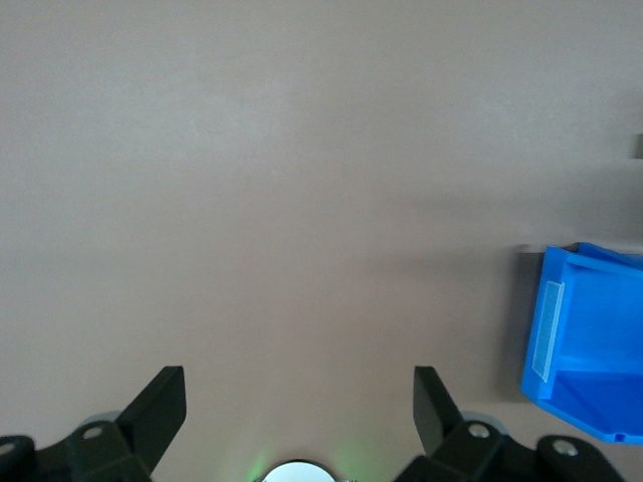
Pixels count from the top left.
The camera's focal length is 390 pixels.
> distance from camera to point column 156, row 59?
Roughly 56.4 centimetres.
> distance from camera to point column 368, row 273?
Roughly 62.7 centimetres.
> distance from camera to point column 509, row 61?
Roughly 54.6 centimetres.
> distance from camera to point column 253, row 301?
Roughly 64.5 centimetres.
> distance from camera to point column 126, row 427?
Roughly 11.4 centimetres.
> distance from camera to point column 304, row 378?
Roughly 67.4 centimetres.
